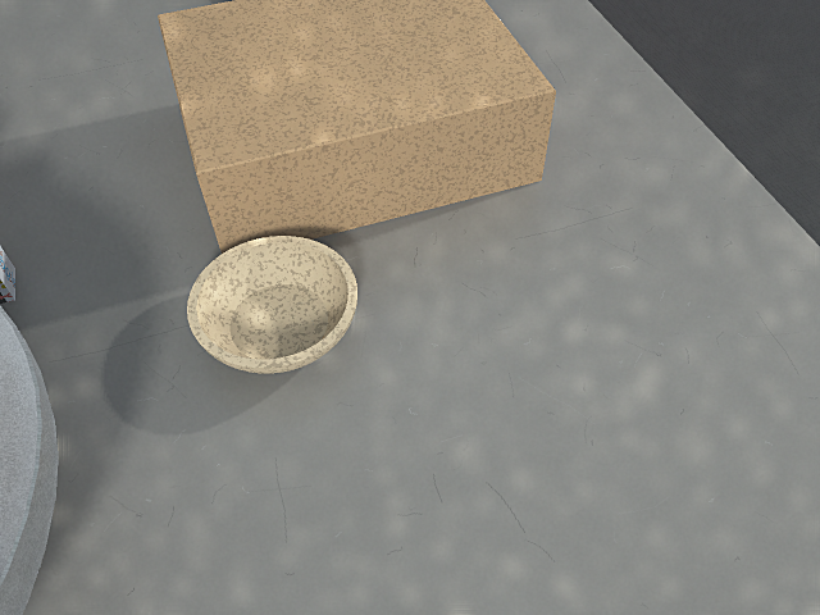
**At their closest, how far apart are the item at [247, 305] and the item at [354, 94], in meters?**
0.009

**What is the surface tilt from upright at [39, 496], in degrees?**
1

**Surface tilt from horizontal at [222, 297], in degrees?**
53

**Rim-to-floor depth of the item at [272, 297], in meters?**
0.016

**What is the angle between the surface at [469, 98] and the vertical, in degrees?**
90

